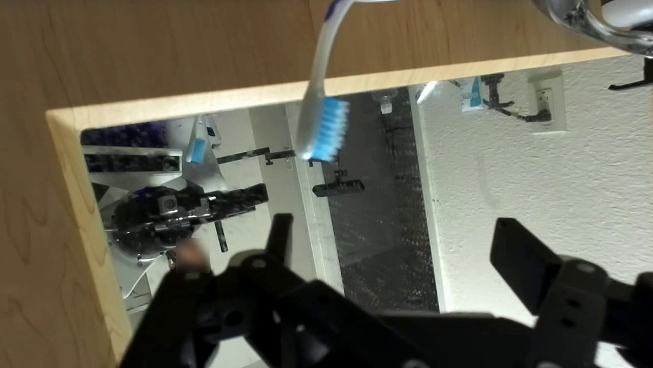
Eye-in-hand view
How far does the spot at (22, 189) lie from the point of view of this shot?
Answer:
7.6 in, roughly.
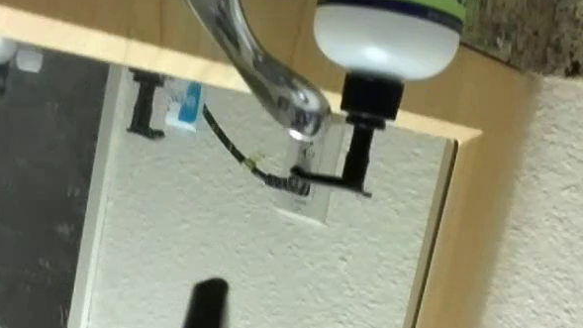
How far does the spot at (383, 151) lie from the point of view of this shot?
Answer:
29.8 in, roughly.
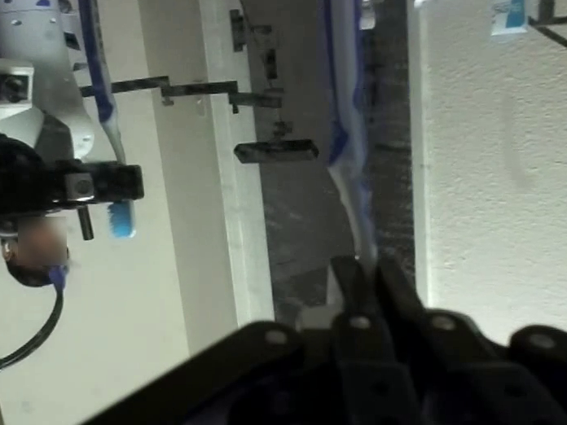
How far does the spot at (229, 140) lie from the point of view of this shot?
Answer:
85.1 in, roughly.
